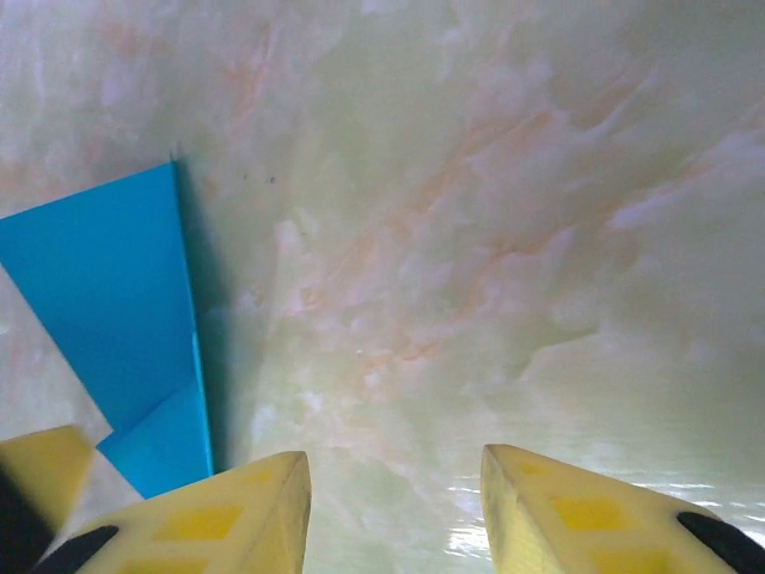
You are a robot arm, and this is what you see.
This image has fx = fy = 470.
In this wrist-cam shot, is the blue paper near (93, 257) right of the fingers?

no

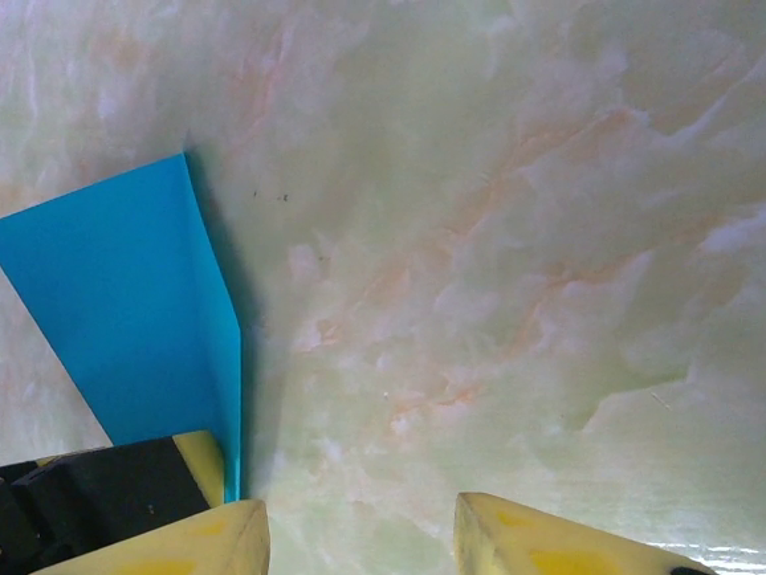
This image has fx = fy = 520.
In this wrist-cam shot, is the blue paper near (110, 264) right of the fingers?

no

